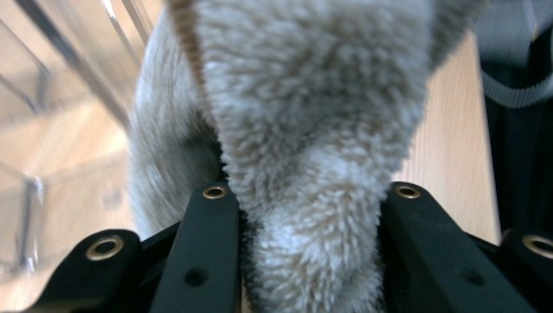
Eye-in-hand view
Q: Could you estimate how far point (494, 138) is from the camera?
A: 23.4 centimetres
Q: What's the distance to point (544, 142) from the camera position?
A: 21.9 centimetres
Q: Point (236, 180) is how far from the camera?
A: 7.1 centimetres
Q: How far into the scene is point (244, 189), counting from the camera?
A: 7.1 centimetres
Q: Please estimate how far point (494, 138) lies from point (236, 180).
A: 25.2 centimetres
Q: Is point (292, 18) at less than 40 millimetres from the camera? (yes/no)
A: No
